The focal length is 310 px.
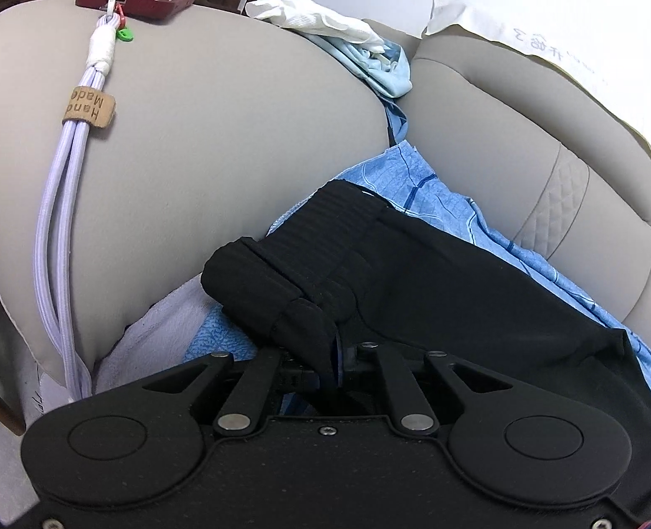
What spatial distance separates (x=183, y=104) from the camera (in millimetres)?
154

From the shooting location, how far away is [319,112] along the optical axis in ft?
0.972

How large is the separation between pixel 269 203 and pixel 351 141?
170mm

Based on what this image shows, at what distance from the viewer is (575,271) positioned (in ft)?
1.498

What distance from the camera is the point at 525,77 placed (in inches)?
16.98

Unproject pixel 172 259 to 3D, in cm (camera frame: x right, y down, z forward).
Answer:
(-8.6, -0.2, 16.1)

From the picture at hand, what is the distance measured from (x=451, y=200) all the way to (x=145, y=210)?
451mm

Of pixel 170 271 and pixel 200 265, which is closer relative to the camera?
pixel 170 271

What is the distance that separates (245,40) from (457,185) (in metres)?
0.419

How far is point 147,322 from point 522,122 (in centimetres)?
63.3

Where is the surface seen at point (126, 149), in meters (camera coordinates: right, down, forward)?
(-0.096, -0.054, 0.121)

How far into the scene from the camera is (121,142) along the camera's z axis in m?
0.118

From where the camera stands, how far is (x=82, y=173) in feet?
0.329

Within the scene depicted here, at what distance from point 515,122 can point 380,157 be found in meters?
0.305

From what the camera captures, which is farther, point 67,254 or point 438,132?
point 438,132

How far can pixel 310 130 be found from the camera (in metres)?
0.276

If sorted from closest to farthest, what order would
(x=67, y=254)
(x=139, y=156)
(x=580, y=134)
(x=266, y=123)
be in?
(x=67, y=254) → (x=139, y=156) → (x=266, y=123) → (x=580, y=134)

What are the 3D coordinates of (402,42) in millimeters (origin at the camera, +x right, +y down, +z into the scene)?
(181, -526, 592)

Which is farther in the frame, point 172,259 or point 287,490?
point 172,259

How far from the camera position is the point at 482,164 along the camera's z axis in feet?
1.586

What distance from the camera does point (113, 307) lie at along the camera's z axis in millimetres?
126

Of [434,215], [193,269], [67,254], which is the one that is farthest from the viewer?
[434,215]

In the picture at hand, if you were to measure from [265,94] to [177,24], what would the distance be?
97mm
